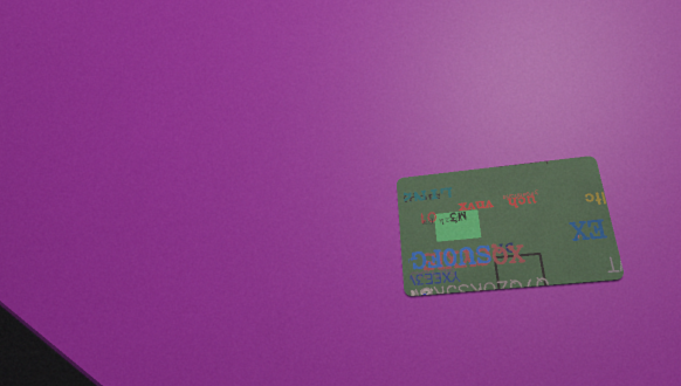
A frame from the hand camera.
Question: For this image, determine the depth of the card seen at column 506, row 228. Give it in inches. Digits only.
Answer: 9.4

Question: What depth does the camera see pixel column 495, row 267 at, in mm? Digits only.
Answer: 234

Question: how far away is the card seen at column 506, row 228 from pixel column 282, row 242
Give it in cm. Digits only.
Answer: 9.8

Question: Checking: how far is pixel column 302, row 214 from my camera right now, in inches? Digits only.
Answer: 10.4

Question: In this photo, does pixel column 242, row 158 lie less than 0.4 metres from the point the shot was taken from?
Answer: yep

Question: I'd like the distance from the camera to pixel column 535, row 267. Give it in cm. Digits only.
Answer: 23.0

